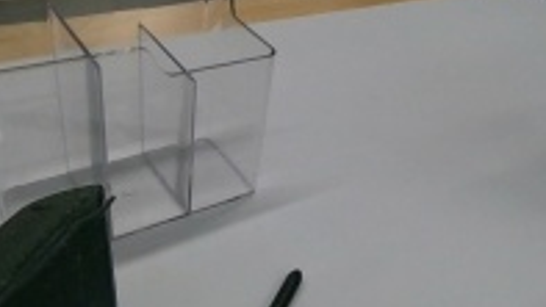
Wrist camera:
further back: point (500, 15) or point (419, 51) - Point (500, 15)
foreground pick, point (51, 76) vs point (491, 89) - Point (51, 76)
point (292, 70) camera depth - 17.6 inches
